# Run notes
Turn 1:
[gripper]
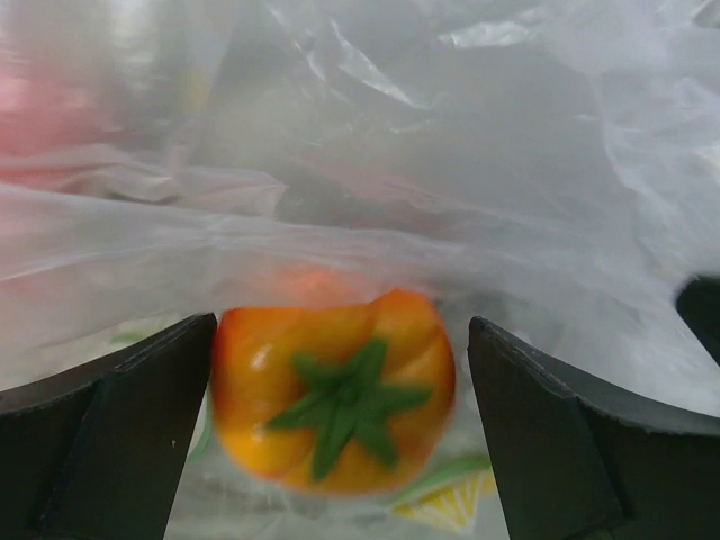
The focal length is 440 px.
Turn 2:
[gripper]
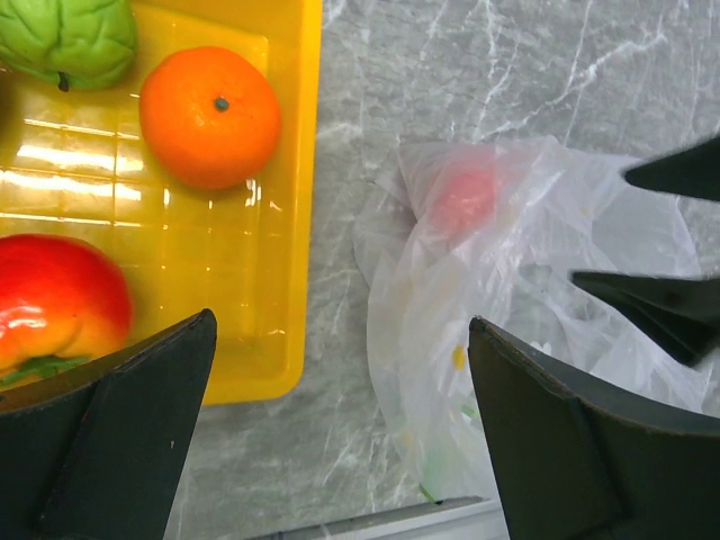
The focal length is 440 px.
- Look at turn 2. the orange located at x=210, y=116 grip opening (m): 0.073
